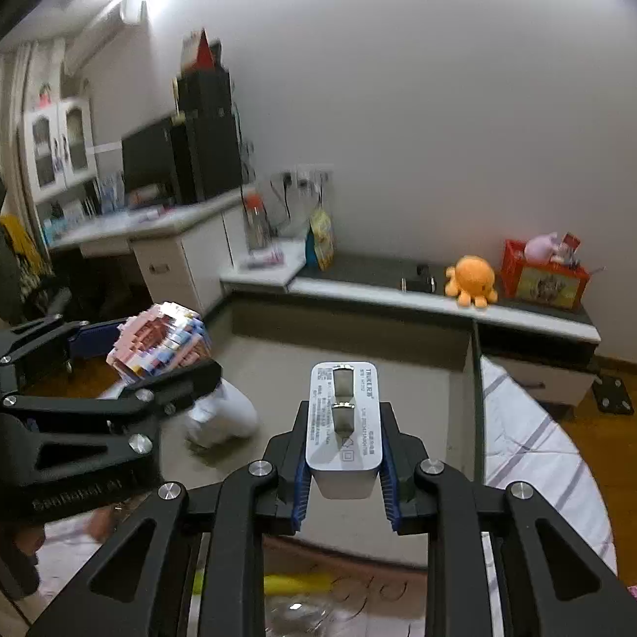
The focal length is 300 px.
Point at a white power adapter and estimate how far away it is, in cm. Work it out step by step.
Pixel: (345, 425)
Edge pixels: (307, 430), (380, 430)
Size in the image = 380 - 307 = 73 px
Actual size ≈ 2.3 cm
Distance from the camera = focal length × actual size / size in the image = 300 × 2.3 / 73 = 9.5 cm
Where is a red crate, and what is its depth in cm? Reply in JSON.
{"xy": [549, 284], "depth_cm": 89.1}
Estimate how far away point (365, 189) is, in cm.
110.9
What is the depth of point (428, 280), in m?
1.022
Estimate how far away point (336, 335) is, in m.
0.322
